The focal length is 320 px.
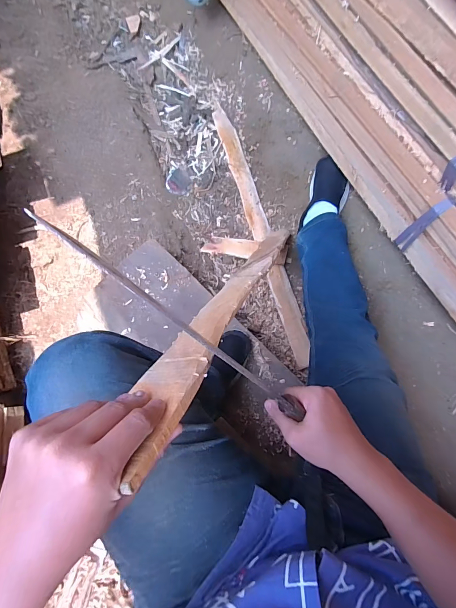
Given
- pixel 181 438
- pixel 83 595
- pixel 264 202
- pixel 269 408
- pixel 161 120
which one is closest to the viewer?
pixel 181 438

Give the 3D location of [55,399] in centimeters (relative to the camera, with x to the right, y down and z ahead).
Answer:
(-15.8, 8.7, 29.7)

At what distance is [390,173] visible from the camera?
694 mm

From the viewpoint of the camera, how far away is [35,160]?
105.1 centimetres

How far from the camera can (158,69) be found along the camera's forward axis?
44.24 inches

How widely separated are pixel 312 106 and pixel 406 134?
0.263m

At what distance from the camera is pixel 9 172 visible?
1.036 metres

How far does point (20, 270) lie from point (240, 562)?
0.948m

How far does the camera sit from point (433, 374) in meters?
0.773

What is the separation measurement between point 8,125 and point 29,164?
17.8 cm

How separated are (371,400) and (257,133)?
85.6 cm

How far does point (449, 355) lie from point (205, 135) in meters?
0.935

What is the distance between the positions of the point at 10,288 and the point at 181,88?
856 mm

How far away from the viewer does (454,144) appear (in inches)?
22.60

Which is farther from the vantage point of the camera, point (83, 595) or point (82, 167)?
point (82, 167)

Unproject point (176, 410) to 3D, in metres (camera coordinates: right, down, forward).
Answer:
(-0.041, 0.085, 0.257)

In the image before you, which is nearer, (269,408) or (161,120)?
(269,408)

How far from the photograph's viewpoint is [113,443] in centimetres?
20.0

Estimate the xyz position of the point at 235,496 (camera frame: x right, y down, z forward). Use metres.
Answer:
(0.008, 0.224, 0.376)

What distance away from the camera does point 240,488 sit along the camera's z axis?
387mm

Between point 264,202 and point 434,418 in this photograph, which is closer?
point 434,418

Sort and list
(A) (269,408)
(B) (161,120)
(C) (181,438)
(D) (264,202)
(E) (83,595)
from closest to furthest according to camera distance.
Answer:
(C) (181,438) < (A) (269,408) < (E) (83,595) < (D) (264,202) < (B) (161,120)

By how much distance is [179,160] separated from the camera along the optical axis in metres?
1.046
